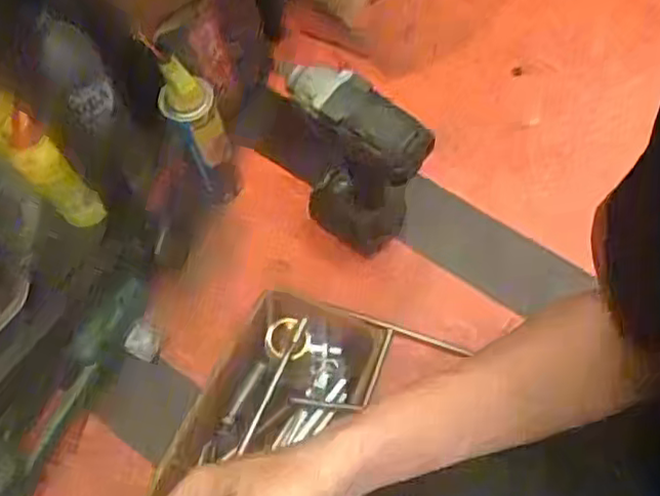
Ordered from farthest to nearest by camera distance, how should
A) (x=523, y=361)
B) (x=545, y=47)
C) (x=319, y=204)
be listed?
(x=545, y=47), (x=319, y=204), (x=523, y=361)

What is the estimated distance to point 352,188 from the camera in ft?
2.667

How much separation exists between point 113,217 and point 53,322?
141mm

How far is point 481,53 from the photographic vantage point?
1001 millimetres

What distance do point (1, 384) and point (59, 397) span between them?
2.60 inches

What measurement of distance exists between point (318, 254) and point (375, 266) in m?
0.081

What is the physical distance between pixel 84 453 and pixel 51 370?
0.347 feet

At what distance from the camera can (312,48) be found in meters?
1.043

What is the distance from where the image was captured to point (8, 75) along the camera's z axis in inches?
25.59

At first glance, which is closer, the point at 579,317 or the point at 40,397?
the point at 579,317

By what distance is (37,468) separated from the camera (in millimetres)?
771

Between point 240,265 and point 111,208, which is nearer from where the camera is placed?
point 111,208

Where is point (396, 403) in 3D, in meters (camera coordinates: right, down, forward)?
(0.040, 0.094, 0.410)

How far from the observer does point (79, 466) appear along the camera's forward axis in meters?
0.795

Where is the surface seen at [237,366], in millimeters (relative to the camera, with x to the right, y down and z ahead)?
(-103, 132, 756)

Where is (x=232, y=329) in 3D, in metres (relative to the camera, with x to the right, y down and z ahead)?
(-0.129, 0.107, 0.893)

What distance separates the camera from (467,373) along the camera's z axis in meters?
0.422

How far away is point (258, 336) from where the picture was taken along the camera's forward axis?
30.05 inches

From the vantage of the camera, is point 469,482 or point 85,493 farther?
point 85,493

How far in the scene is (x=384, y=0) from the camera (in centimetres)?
99.4

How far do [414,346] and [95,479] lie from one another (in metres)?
0.406

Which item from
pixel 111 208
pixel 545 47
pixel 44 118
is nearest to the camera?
pixel 44 118

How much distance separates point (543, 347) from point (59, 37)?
0.596m
